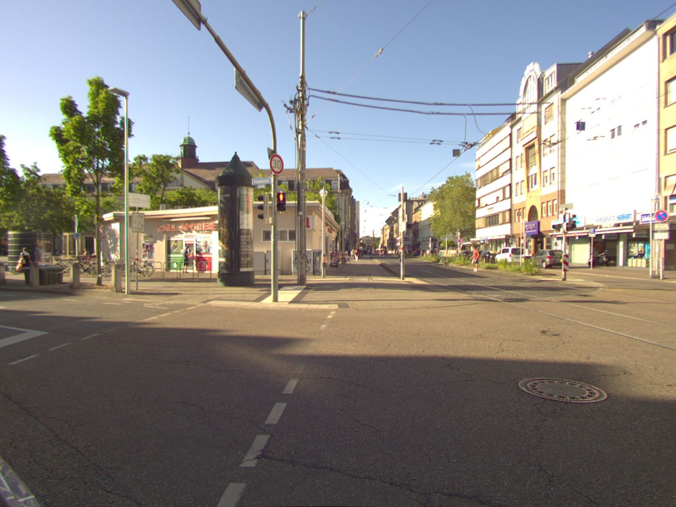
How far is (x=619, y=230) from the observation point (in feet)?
112

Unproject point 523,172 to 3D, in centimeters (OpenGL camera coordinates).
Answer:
(2226, 948, -5134)

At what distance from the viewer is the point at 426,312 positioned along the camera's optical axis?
929 centimetres

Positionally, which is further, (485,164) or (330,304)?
(485,164)

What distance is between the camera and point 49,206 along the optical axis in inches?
1262

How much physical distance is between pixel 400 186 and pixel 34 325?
1565cm

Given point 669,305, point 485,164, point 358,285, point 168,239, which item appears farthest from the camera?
point 485,164

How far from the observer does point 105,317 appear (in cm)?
927

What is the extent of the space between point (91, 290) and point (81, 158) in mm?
5172

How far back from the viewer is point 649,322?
25.6 ft

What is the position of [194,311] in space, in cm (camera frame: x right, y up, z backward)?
(-351, -139, -1026)

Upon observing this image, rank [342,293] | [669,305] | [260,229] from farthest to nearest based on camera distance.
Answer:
[260,229] > [342,293] > [669,305]

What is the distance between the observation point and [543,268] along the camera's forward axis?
2419cm

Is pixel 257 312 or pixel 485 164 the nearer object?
pixel 257 312

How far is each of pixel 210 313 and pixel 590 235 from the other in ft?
127

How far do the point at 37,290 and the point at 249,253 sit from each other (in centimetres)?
848

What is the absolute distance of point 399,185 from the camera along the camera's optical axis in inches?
795

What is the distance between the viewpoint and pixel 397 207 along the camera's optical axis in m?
20.5

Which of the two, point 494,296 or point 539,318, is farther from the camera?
point 494,296

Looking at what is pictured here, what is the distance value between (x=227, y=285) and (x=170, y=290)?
2.14 meters

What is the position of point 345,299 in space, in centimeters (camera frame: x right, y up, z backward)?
(20, -127, -1208)

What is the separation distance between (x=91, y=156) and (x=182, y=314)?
11.1 metres

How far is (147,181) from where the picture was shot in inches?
1500
